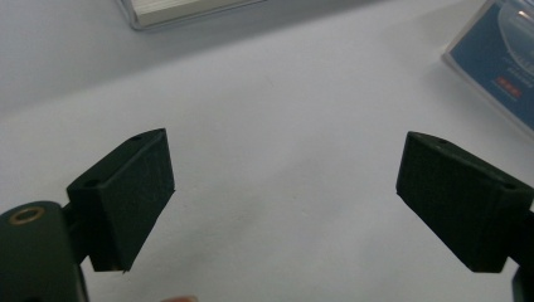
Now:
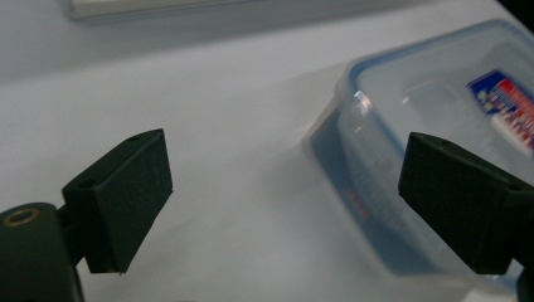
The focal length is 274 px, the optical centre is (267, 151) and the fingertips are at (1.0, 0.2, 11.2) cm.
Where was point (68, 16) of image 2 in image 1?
[131, 27]
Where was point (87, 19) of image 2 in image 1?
[149, 28]
